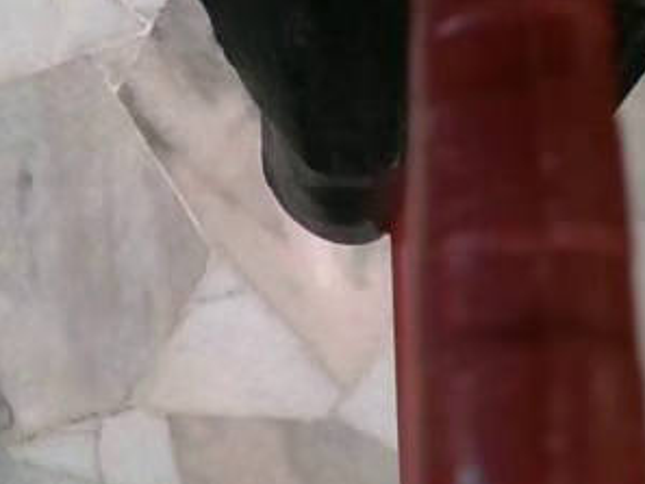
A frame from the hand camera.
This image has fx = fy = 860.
camera distance difference the spot at pixel (x=174, y=417) vs the spot at pixel (x=643, y=465) (cm)	79.0
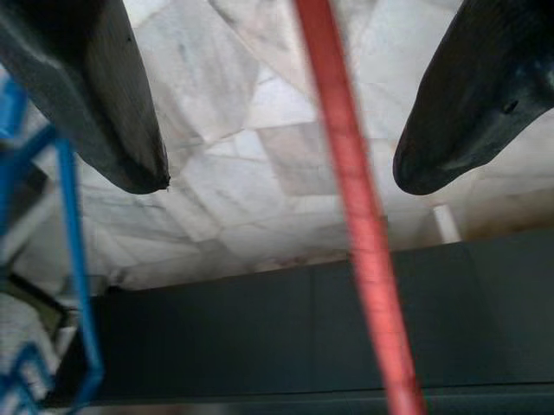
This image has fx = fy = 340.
camera distance difference the spot at pixel (x=254, y=213) vs the spot at pixel (x=460, y=160) (cm)	103.5
